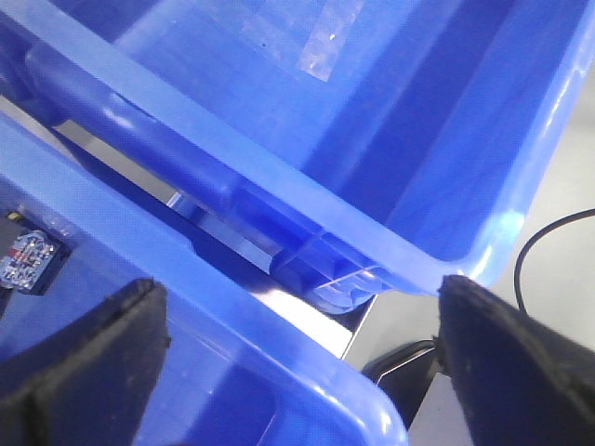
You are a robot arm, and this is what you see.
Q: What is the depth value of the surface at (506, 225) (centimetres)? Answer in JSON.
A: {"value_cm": 19.8}
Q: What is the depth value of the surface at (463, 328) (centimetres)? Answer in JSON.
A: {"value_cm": 9.8}
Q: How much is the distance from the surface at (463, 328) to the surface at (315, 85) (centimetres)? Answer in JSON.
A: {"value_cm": 32.9}
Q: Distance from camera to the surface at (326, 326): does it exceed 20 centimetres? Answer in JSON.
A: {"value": true}
